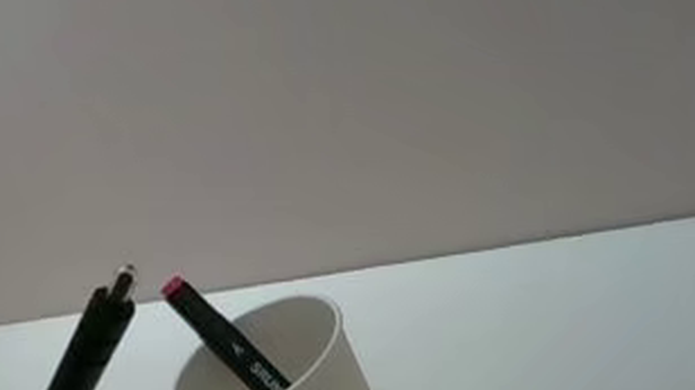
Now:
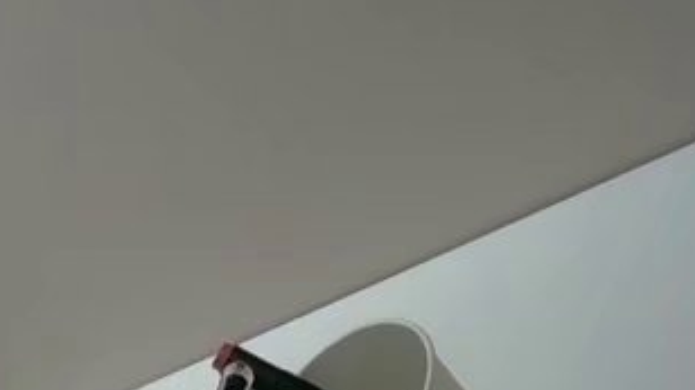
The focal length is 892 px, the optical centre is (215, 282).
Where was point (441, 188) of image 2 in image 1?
[418, 202]
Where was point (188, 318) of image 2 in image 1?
[170, 257]
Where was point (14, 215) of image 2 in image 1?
[41, 120]
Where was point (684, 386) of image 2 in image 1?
out of view
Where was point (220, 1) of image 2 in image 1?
out of view
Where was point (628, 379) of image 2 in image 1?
out of view
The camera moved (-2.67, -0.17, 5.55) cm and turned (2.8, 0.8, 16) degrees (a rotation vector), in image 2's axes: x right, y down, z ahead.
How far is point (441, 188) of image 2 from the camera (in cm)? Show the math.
In image 1: (418, 202)
Lens distortion: small
Corrected for the turn = (418, 202) rotated by (-2.8, -0.8, -16) degrees = (381, 195)
Disparity in x = 381 - 441 = -60 px
Pixels from centre = 381 - 215 = 166 px
Depth = (focal length × move right - pixels from centre × move ahead) / disparity = (892 × (-2.67) - 166 × 5.55) / (-60) = (-2381.64 - 921.3) / (-60) = -3302.94 / (-60) = 55.0 cm
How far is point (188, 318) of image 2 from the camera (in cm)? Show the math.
In image 1: (170, 257)
Lens distortion: small
Corrected for the turn = (170, 257) rotated by (-2.8, -0.8, -16) degrees = (159, 315)
Disparity in x = 159 - 188 = -29 px
Pixels from centre = 159 - 215 = -56 px
Depth = (focal length × move right - pixels from centre × move ahead) / disparity = (892 × (-2.67) - (-56) × 5.55) / (-29) = (-2381.64 - (-310.8)) / (-29) = -2070.84 / (-29) = 71.4 cm
